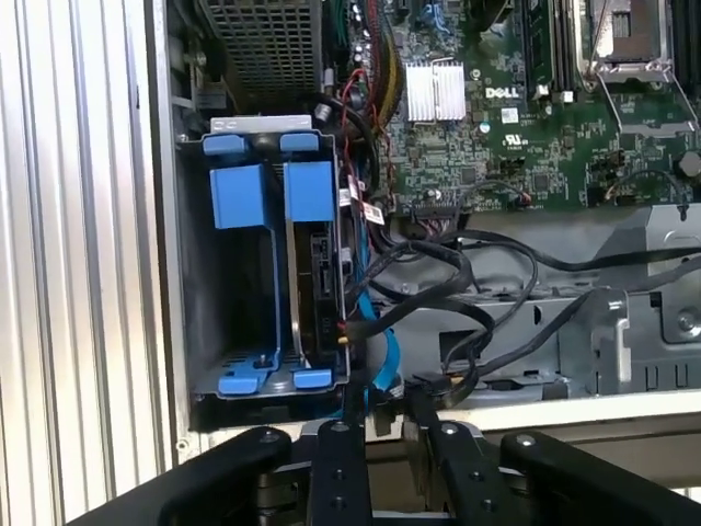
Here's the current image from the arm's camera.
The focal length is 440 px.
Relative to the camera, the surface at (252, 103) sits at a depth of 11.8 inches.
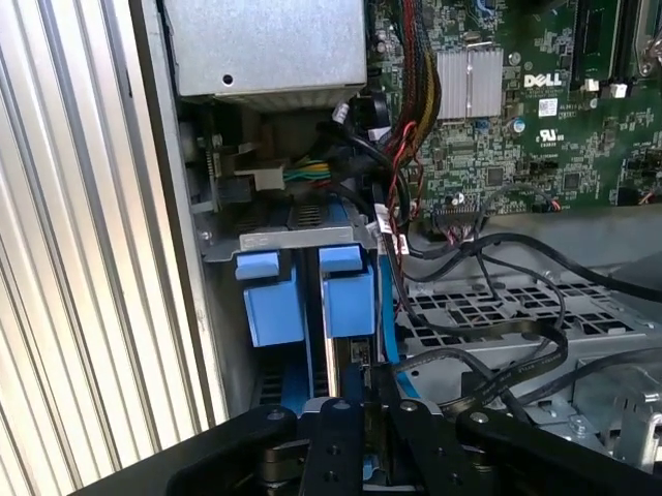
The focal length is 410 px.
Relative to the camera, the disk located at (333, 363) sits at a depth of 7.2 inches.
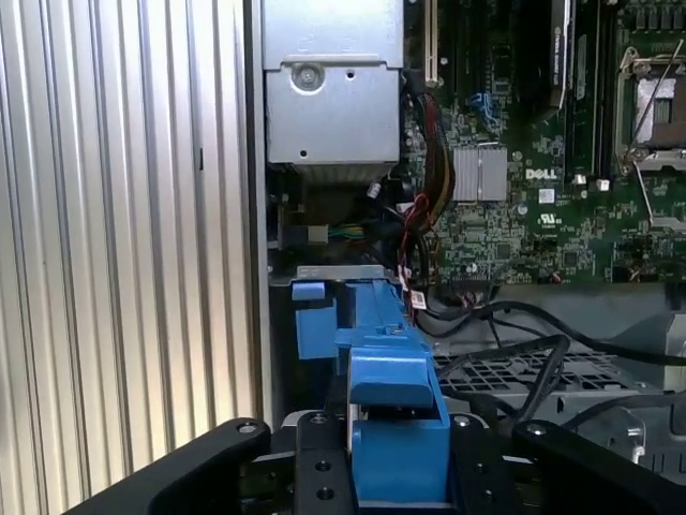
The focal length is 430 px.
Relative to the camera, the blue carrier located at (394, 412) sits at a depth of 4.1 inches.
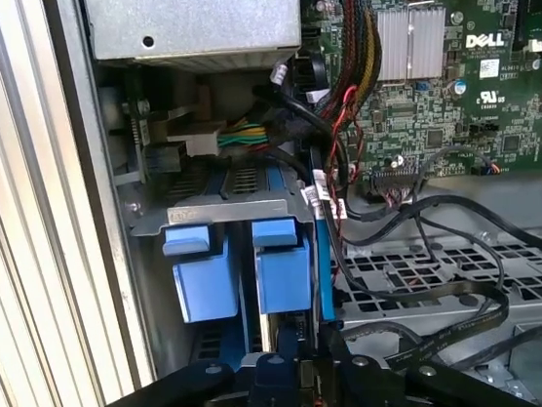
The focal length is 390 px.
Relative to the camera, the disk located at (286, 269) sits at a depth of 5.9 inches.
